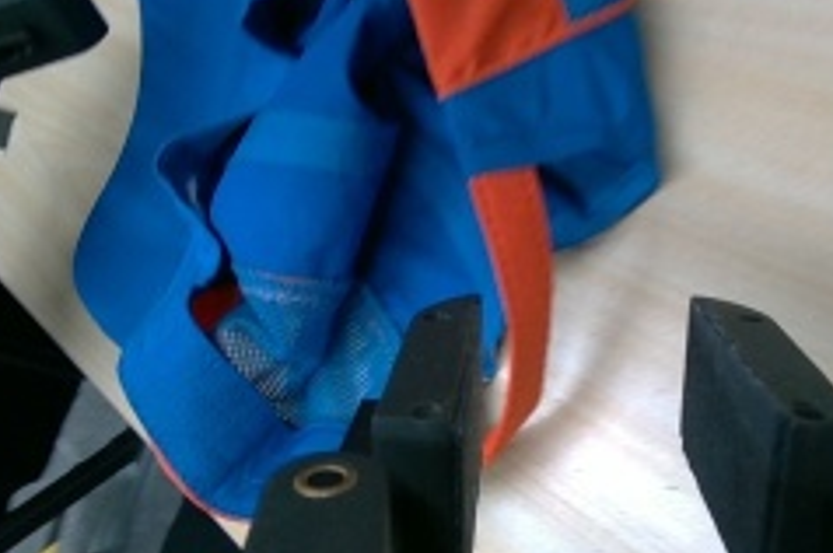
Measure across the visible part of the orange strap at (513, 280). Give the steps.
Actual size: about 5.8 cm
Edges: (508, 169), (521, 421)
Size in pixels = sqrt((521 - 508)^2 + (421 - 169)^2) = 252 px
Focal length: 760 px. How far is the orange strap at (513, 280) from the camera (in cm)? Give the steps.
Depth = focal length * actual size / size in pixels = 760 * 5.8 / 252 = 17.5 cm
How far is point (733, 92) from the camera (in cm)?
17.3
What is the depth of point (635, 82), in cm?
17.0
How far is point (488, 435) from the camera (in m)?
0.196
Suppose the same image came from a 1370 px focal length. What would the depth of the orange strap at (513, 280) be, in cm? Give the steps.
Depth = focal length * actual size / size in pixels = 1370 * 5.8 / 252 = 31.5 cm
